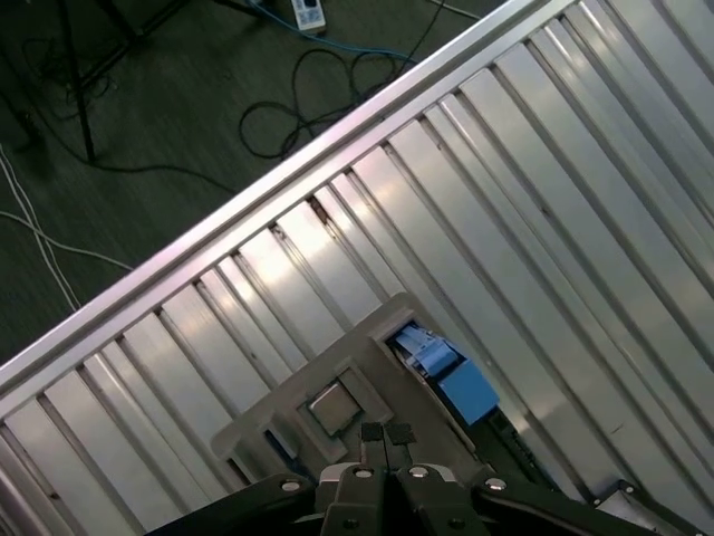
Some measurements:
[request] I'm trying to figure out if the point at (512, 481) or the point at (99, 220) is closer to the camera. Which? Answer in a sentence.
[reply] Checking the point at (512, 481) against the point at (99, 220), the one with less depth is the point at (512, 481).
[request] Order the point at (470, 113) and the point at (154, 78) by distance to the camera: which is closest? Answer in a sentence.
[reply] Measured from the camera, the closer of the point at (470, 113) and the point at (154, 78) is the point at (470, 113).
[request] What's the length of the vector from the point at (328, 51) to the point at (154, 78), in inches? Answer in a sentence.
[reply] The vector from the point at (328, 51) to the point at (154, 78) has a length of 19.2 in.
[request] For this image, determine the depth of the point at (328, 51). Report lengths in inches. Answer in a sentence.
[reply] The camera is separated from the point at (328, 51) by 48.8 in.
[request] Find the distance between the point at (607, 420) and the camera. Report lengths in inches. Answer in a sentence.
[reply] In this image, the depth of the point at (607, 420) is roughly 15.0 in.
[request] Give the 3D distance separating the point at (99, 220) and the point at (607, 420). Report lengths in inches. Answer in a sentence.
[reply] The point at (99, 220) and the point at (607, 420) sit about 49.5 in from each other.
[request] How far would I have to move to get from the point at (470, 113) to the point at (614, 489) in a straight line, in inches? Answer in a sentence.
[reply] In the real scene, the point at (470, 113) and the point at (614, 489) are separated by 13.8 in, point to point.
